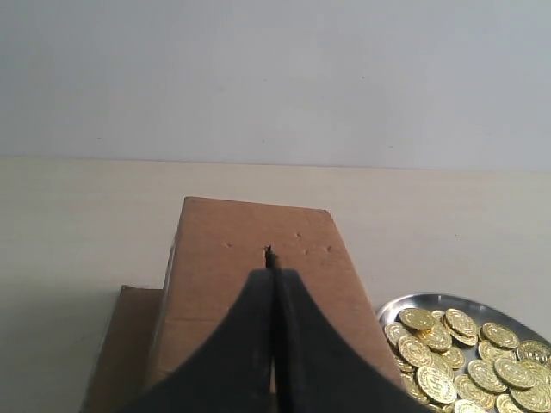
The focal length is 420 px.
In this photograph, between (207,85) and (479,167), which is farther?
(479,167)

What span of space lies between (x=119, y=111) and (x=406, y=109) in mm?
477

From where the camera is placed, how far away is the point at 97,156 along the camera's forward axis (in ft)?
2.132

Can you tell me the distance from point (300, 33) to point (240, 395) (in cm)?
63.2

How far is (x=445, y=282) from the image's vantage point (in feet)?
1.658

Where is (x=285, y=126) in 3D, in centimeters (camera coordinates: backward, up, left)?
(-70.4, 10.1, -1.9)

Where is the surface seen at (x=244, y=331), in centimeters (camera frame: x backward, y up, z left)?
(-8.3, -2.8, 0.6)

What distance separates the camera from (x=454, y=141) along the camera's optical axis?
0.810 meters

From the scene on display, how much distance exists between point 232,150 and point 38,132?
282 mm

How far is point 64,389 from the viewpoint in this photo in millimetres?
311

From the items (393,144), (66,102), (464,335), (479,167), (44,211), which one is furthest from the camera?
(479,167)

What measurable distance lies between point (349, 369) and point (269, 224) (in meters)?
0.281

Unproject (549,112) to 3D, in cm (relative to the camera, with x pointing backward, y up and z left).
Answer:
(-83.2, 14.6, -53.6)

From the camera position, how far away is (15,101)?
584mm

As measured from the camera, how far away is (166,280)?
0.303m

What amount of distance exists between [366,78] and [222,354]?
67.8 centimetres

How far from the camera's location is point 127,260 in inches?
17.71

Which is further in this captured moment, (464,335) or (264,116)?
(264,116)

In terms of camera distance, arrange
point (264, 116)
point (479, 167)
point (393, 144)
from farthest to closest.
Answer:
point (479, 167) > point (393, 144) > point (264, 116)

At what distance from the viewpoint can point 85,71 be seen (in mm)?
587

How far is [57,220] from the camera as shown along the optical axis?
1.622 ft

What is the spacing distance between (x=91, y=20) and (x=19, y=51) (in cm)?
10.1

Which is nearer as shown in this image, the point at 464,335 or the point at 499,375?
the point at 499,375
